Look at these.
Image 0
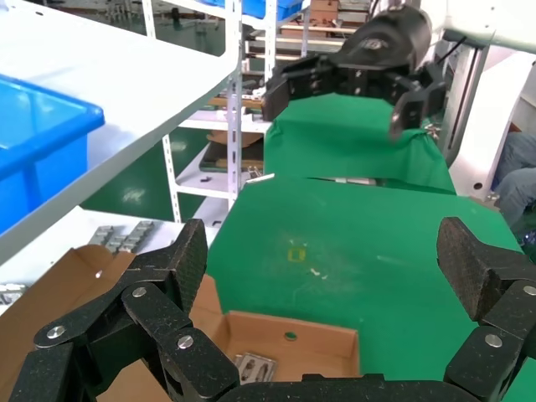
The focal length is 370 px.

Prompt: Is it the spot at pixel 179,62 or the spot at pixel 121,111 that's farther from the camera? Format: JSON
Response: {"value": "spot at pixel 179,62"}

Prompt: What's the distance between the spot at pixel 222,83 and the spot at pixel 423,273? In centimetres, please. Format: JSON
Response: {"value_cm": 47.2}

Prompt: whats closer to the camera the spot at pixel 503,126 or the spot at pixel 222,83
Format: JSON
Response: {"value": "spot at pixel 222,83"}

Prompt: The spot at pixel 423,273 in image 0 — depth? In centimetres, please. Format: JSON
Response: {"value_cm": 61.1}

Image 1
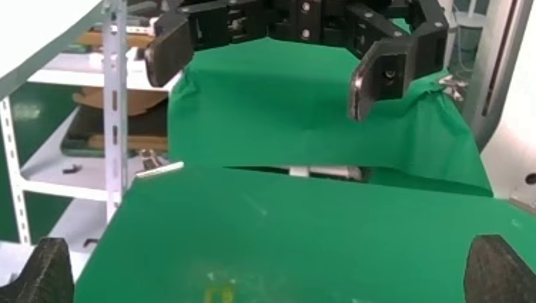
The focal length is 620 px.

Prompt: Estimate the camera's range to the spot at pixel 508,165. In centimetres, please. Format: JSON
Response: {"value_cm": 198.4}

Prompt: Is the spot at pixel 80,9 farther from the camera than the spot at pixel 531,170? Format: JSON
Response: {"value": false}

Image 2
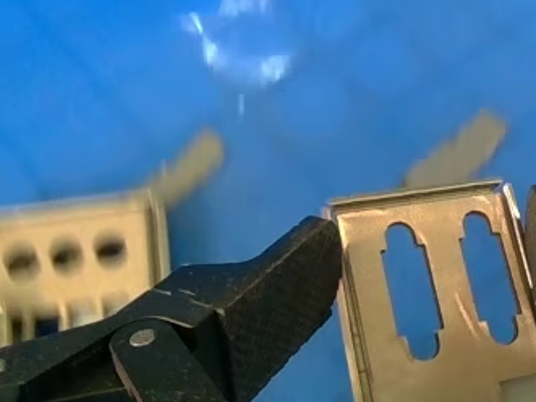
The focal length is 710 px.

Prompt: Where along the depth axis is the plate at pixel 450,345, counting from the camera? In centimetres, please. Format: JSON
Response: {"value_cm": 14.6}

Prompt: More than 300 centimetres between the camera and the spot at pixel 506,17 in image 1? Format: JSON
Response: {"value": false}

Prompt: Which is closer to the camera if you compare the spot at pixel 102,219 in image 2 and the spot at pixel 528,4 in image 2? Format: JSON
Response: {"value": "spot at pixel 102,219 in image 2"}

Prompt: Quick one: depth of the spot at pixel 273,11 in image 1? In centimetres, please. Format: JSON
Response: {"value_cm": 35.9}

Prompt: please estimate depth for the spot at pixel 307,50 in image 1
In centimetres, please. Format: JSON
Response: {"value_cm": 140.5}

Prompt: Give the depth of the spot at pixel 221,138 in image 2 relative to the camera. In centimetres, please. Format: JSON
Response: {"value_cm": 25.5}

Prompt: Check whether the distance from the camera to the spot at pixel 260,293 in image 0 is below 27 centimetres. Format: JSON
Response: {"value": false}

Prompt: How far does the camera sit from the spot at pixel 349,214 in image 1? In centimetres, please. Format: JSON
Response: {"value_cm": 81.9}

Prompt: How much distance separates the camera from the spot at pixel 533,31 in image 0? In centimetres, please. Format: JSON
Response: {"value_cm": 47.3}

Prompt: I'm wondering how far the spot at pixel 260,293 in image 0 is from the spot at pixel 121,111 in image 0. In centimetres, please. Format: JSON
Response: {"value_cm": 32.7}

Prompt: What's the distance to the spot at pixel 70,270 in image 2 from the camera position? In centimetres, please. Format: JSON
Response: {"value_cm": 22.1}

